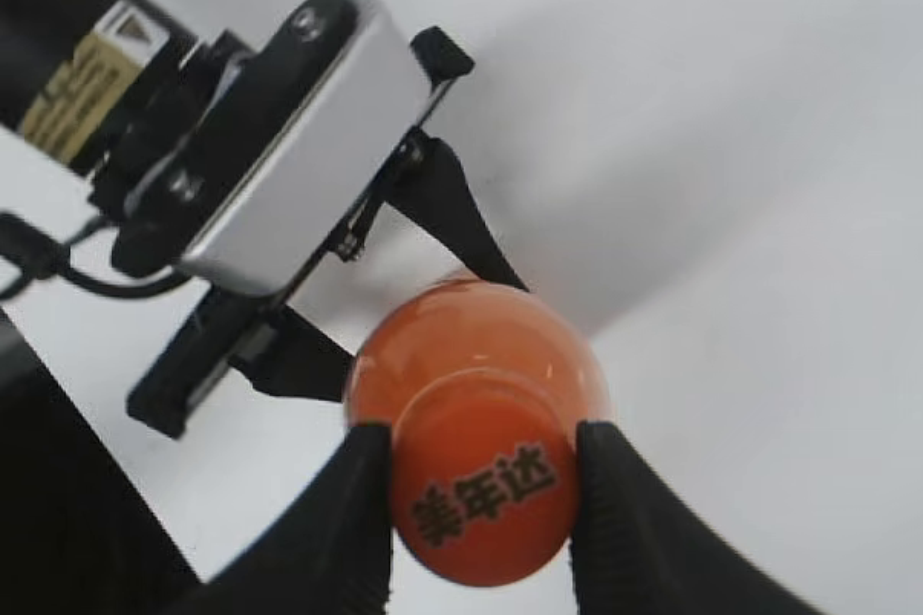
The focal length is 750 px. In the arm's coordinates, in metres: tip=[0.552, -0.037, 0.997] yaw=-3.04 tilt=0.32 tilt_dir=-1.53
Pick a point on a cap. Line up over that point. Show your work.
Cap: at (485, 499)
Spot straight below the gripper: (486, 483)
Offset right in the image ≈ -0.001 m
Offset up in the image ≈ 0.000 m
Image right, in the arm's axes = (cos(yaw), sin(yaw)) = (cos(-3.04), sin(-3.04)) = (-0.995, -0.101)
Image up, in the arm's axes = (-sin(yaw), cos(yaw)) = (0.101, -0.995)
Move = offset right * image right + offset up * image up = -0.001 * (-0.995, -0.101) + 0.000 * (0.101, -0.995) = (0.001, 0.000) m
Goal = tip + move = (0.552, -0.037) + (0.001, 0.000) = (0.553, -0.037) m
Distance to move = sqrt(0.001^2 + 0.000^2) = 0.001 m
Lined up to begin with (within 0.02 m)? 0.001 < 0.02, so yes
